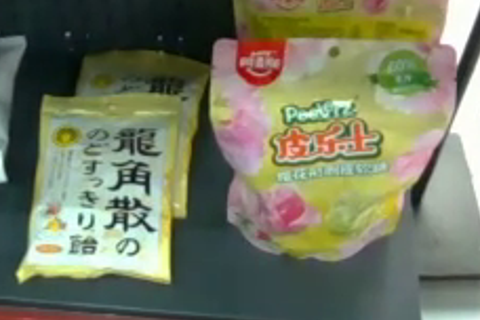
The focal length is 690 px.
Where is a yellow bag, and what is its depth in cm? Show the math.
Pixel: (100, 220)
Opposite edges: (33, 184), (170, 193)
Size in pixels = sqrt((170 - 33)^2 + (193 - 184)^2) = 137 px
True size ≈ 12.4 cm
Depth = focal length * true size / size in pixels = 690 * 12.4 / 137 = 62.5 cm
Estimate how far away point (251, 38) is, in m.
0.575
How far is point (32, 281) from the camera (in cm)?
60.0
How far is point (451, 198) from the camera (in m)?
1.174
